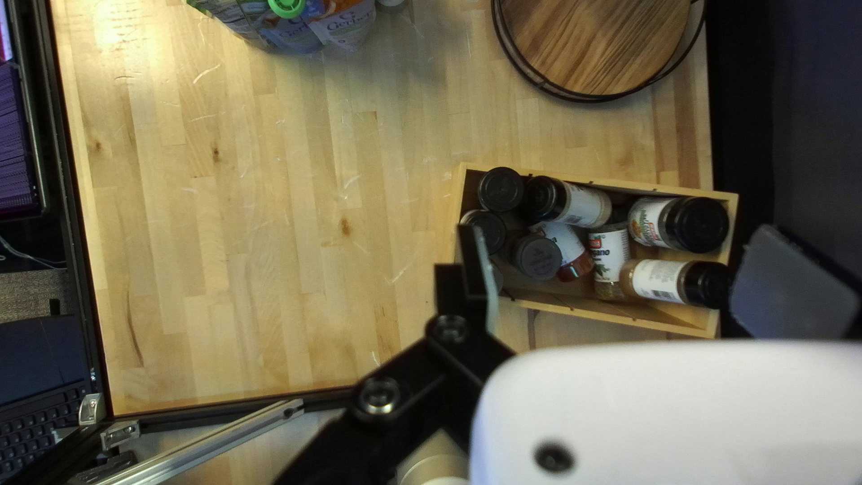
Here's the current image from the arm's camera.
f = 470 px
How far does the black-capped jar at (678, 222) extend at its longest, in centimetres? 10.0
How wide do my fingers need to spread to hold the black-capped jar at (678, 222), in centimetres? 5.2
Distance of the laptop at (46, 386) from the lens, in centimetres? 76.6
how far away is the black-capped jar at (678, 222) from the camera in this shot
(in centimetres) 45.3
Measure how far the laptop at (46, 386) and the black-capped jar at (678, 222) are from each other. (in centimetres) 94.9
